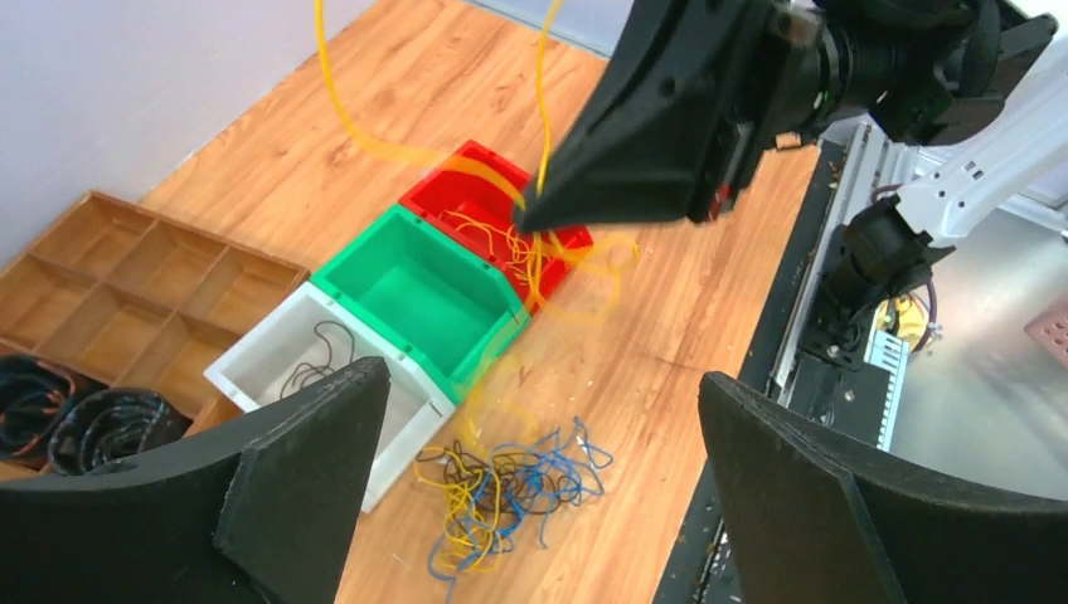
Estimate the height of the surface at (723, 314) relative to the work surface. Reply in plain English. Relative to the work surface, the height of the surface at (723, 314) is 0.0 cm.
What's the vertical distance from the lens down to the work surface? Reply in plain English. The camera is 53.7 cm above the work surface.
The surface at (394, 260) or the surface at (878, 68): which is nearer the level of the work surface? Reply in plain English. Of the surface at (394, 260) and the surface at (878, 68), the surface at (394, 260) is lower.
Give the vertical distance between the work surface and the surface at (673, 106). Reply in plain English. The surface at (673, 106) is 39.4 cm above the work surface.
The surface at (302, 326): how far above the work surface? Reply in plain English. The surface at (302, 326) is 5.1 cm above the work surface.
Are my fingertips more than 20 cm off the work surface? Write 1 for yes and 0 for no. 1
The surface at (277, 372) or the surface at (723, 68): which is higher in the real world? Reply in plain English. The one that's higher is the surface at (723, 68).
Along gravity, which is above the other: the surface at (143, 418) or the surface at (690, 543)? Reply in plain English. Of the surface at (143, 418) and the surface at (690, 543), the surface at (143, 418) is higher.
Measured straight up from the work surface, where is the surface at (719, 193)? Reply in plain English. The surface at (719, 193) is 35.7 cm above the work surface.
